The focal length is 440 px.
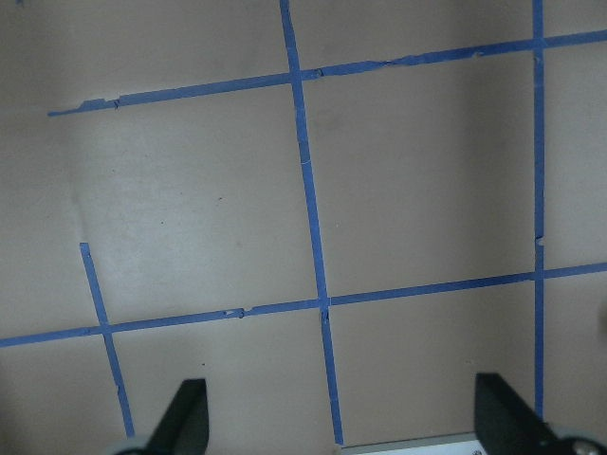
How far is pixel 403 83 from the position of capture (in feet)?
1.426

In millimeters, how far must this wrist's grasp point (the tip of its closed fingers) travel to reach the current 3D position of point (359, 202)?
318

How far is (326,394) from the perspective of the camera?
1.702 ft

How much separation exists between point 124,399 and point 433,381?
1.200ft

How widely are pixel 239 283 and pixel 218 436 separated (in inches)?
7.89

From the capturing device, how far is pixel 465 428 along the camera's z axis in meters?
0.533

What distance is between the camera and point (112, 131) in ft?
1.450

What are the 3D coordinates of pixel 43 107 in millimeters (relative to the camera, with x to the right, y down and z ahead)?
(-265, -117, 436)

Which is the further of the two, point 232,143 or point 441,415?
point 441,415

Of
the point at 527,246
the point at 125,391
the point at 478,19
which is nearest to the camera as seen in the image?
the point at 478,19

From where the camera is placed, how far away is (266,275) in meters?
0.482

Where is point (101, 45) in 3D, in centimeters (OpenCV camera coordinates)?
(-20.1, -17.3, 42.2)

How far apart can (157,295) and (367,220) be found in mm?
244

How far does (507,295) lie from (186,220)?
363 millimetres

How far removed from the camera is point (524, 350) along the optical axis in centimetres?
50.8

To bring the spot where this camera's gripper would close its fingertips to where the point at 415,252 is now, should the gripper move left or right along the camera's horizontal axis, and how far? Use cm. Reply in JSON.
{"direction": "right", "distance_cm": 10.5}

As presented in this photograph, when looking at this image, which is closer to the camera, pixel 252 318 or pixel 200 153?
pixel 200 153

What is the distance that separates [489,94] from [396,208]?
0.477 feet

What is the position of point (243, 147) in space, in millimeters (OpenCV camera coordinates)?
(-67, -79, 448)

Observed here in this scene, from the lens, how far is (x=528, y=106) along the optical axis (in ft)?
1.448

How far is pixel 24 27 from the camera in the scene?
0.417m

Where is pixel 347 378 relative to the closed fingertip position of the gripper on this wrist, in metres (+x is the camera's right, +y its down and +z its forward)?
(0.034, 0.121, 0.354)

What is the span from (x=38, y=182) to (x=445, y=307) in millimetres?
457

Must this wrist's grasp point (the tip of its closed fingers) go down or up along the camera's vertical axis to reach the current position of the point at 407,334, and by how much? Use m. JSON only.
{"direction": "down", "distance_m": 0.065}

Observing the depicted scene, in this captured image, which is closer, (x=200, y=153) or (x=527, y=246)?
(x=200, y=153)

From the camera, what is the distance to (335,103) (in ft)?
1.439

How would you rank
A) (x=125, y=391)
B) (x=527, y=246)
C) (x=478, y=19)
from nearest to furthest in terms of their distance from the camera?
(x=478, y=19)
(x=527, y=246)
(x=125, y=391)
